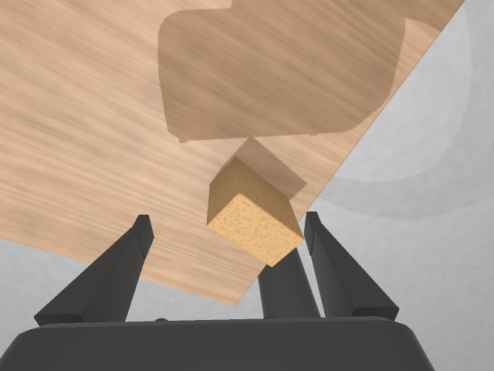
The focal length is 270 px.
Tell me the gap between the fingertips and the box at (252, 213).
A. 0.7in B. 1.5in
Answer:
B. 1.5in
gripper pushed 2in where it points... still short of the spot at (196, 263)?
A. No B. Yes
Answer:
B. Yes
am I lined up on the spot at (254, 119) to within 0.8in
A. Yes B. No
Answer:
B. No
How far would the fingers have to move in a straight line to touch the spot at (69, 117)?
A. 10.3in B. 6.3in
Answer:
B. 6.3in
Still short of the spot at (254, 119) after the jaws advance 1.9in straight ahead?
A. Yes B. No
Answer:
A. Yes
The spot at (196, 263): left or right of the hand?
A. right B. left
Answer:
B. left
